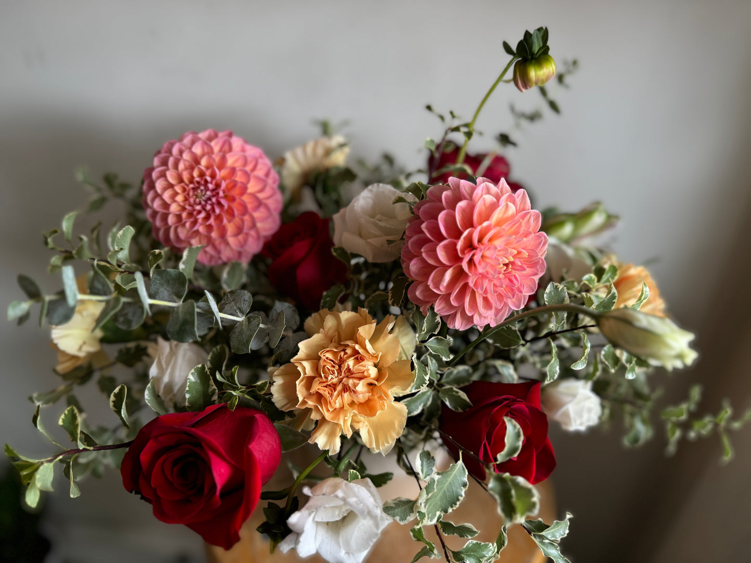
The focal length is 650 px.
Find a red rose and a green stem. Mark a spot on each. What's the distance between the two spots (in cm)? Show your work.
Red rose: pixel (204, 468), depth ~ 32.2 cm
Green stem: pixel (524, 315), depth ~ 32.1 cm
Offset in the image plane ~ 17.4 cm
Depth offset = 32.2 - 32.1 = 0.1 cm
Distance = sqrt(offset in the image plane**2 + depth offset**2) = sqrt(17.4**2 + 0.1**2) = 17.4 cm
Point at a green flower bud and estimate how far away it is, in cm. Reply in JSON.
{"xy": [648, 337], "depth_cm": 27.9}
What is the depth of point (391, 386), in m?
0.344
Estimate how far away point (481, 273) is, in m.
0.322
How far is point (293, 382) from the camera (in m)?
0.356
